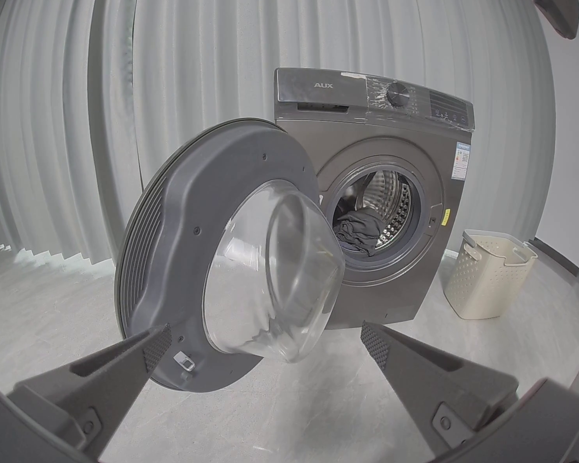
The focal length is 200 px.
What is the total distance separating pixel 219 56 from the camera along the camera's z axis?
2.433ft

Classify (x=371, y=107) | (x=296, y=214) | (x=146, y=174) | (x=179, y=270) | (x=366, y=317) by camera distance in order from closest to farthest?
(x=179, y=270) < (x=296, y=214) < (x=371, y=107) < (x=366, y=317) < (x=146, y=174)

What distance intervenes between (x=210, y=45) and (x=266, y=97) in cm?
39.9

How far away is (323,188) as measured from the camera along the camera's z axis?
1.737 feet

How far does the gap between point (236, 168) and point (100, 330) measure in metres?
0.97

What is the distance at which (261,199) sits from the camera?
0.25m

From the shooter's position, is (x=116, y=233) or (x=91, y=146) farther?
(x=116, y=233)

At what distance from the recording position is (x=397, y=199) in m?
0.67

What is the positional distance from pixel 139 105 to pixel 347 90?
1.00 metres

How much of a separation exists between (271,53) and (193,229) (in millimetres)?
1032

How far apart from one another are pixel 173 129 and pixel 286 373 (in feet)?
3.92

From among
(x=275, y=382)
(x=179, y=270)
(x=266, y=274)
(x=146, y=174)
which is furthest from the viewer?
(x=146, y=174)

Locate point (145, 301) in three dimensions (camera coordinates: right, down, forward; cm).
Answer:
(-13.6, 6.9, 16.0)

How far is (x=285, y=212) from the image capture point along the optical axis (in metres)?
0.27

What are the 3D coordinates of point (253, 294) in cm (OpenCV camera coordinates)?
(-3.8, 6.9, 21.4)

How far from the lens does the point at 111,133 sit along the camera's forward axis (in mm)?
778

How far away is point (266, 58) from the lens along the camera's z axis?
77.3 centimetres

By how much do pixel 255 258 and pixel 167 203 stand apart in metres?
0.11

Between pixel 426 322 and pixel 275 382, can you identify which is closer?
pixel 275 382

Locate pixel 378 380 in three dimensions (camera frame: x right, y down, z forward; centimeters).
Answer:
(31.0, 49.4, 57.5)

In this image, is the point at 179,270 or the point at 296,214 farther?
the point at 296,214

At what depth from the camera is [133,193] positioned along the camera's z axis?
959 mm

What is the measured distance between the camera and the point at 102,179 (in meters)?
0.80
